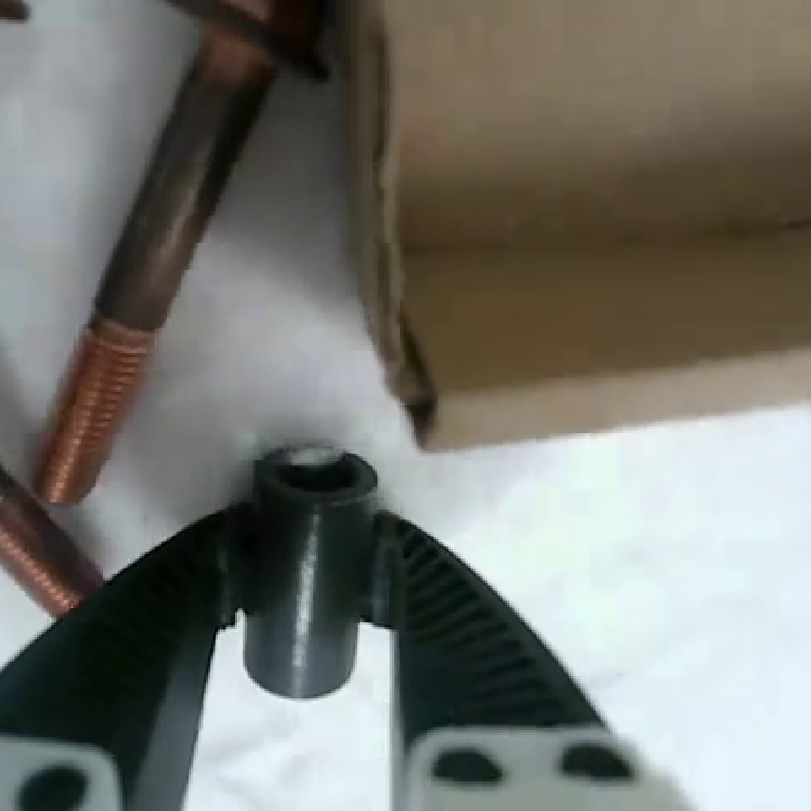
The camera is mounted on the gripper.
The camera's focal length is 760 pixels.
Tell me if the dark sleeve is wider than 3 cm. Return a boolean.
False
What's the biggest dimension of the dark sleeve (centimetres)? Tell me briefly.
Around 3.9 cm, longest side.
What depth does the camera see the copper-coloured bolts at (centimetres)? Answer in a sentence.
I'd say 9.9 cm.
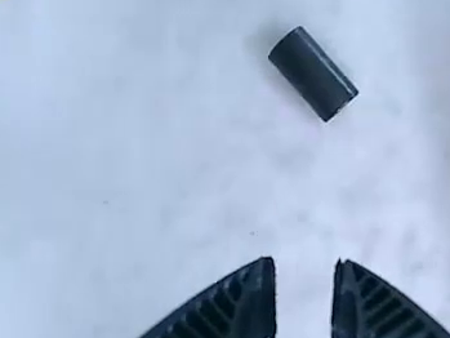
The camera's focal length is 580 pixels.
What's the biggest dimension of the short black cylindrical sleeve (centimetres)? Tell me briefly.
Around 3.4 cm, longest side.
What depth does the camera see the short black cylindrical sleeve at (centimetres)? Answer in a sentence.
I'd say 22.1 cm.
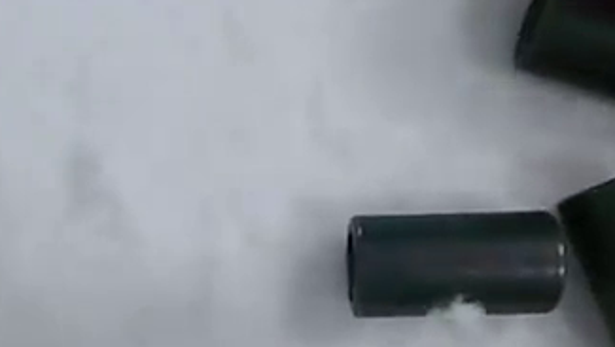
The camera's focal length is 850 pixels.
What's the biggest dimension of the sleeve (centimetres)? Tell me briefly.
Around 3.5 cm, longest side.
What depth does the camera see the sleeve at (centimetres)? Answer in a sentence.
I'd say 14.2 cm.
